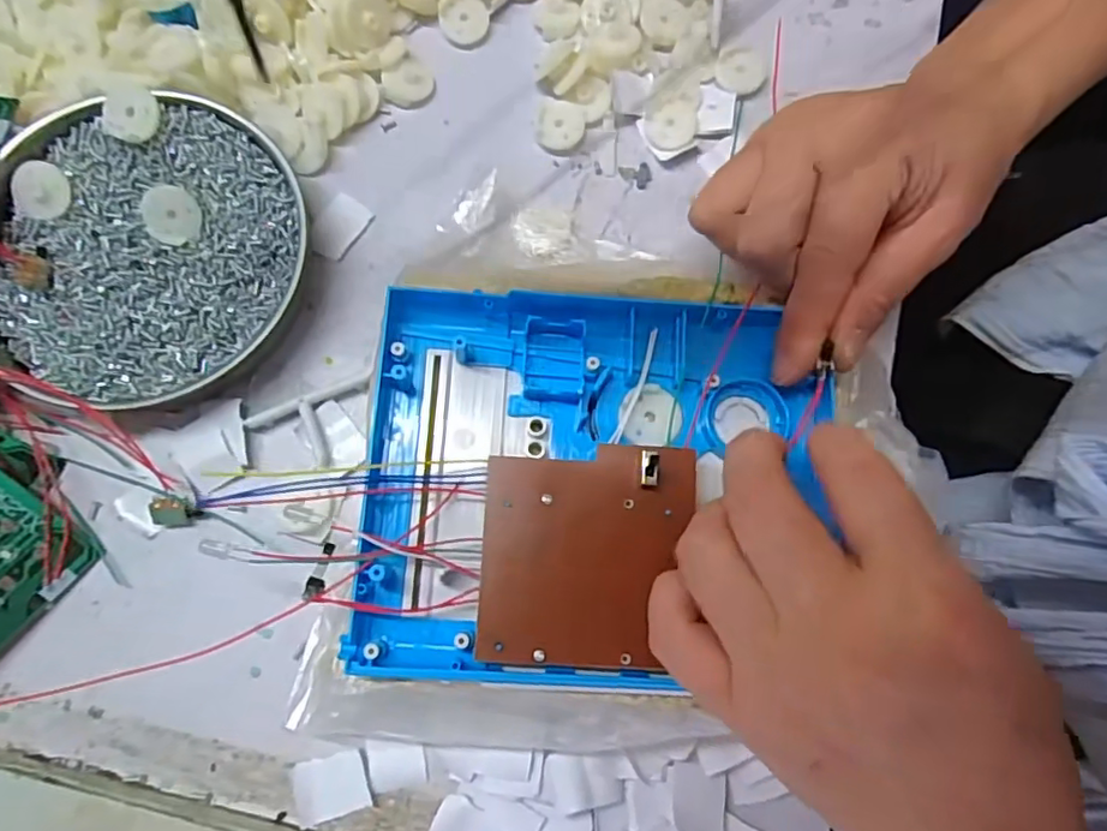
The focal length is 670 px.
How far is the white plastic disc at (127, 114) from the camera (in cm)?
28.3
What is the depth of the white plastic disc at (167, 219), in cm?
28.6
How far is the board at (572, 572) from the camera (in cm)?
22.8
